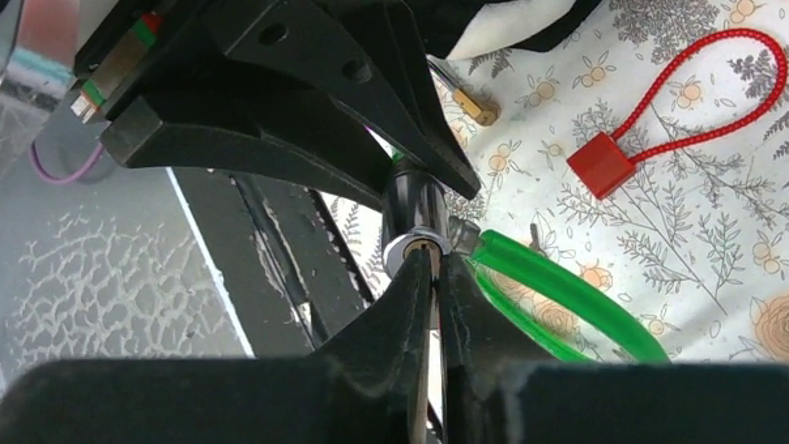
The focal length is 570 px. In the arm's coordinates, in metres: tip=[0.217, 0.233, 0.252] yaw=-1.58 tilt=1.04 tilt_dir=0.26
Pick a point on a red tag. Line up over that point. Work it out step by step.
Red tag: at (598, 162)
Where the gripper would land: (500, 259)
Error right in the image ~ 0.004 m
Error up in the image ~ 0.058 m
Image right, in the arm's axes = (cos(yaw), sin(yaw)) = (cos(-1.58), sin(-1.58)) = (-0.009, -1.000)
Image up, in the arm's axes = (-sin(yaw), cos(yaw)) = (1.000, -0.009)
Move = error right * image right + error up * image up = 0.004 * (-0.009, -1.000) + 0.058 * (1.000, -0.009) = (0.058, -0.005) m
Target = tip + move = (0.217, 0.233) + (0.058, -0.005) = (0.275, 0.228) m
Distance to move = sqrt(0.058**2 + (-0.005)**2) = 0.058 m
Lined up to begin with (within 0.02 m)? 0.058 >= 0.02, so no
